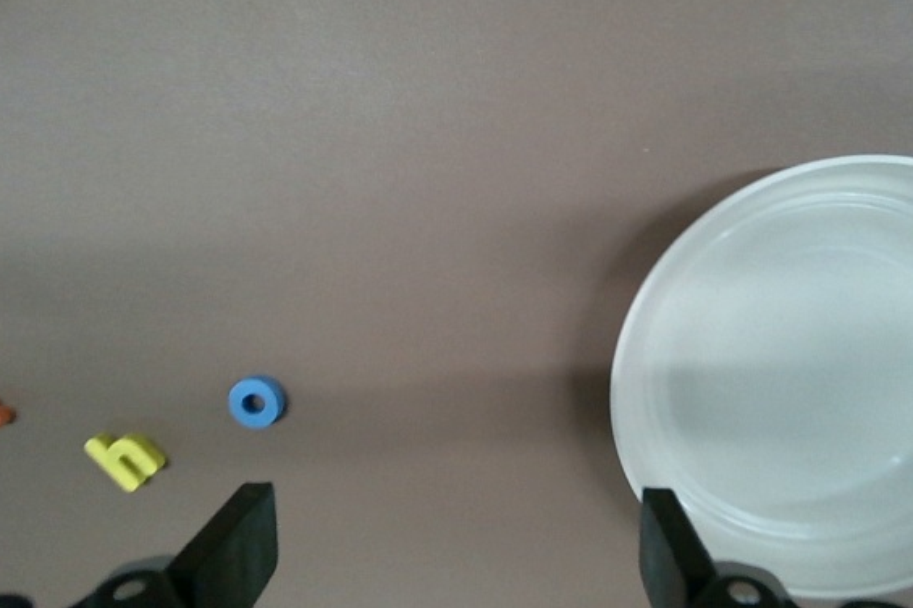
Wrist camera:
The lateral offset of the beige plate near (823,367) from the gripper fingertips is 15.7 cm right.
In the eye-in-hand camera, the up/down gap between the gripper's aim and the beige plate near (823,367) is 0.3 cm up.
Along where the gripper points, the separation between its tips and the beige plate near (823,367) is 11.9 cm.
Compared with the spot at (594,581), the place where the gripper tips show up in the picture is higher.
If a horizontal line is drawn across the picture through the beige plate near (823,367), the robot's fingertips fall below it.
